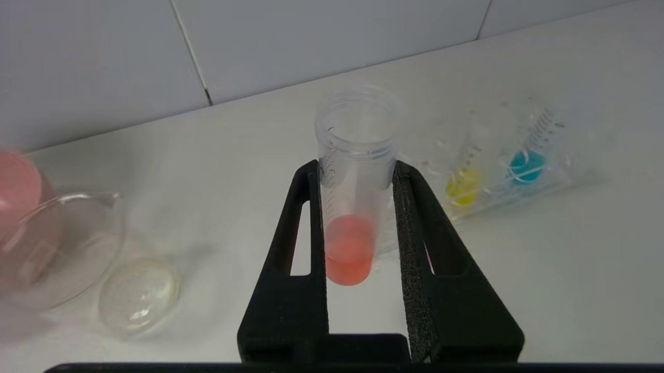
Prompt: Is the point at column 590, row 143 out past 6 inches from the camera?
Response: Yes.

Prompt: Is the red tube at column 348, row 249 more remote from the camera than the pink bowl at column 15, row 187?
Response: No.

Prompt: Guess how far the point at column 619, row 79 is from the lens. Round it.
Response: About 18 inches.

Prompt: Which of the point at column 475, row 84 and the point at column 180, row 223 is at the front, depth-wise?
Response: The point at column 180, row 223.

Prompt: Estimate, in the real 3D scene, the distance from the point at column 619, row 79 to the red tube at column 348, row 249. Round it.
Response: About 21 inches.

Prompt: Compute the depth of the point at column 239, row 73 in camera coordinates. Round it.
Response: About 16 inches.

